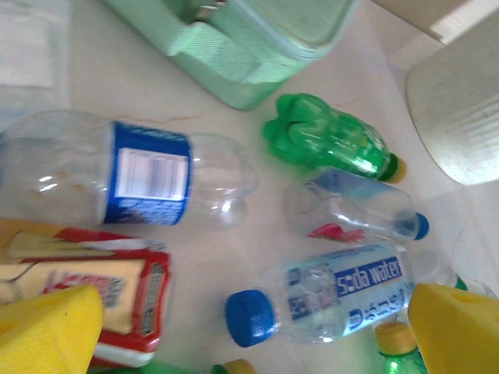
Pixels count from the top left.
Suppose a person claims the blue-capped bottle at (80,169) is closer to the lens than the green bottle at (310,134). Is that person wrong or right?
right

If the arm picks up the blue-capped bottle at (80,169) and sets it down on the green bottle at (310,134), is its sideways motion in the image rightward?
yes

A box must be placed so both the green bottle at (310,134) and the blue-capped bottle at (80,169) are to its left in the image. Which one should it sit just beside, the blue-capped bottle at (80,169) or the green bottle at (310,134)?
the green bottle

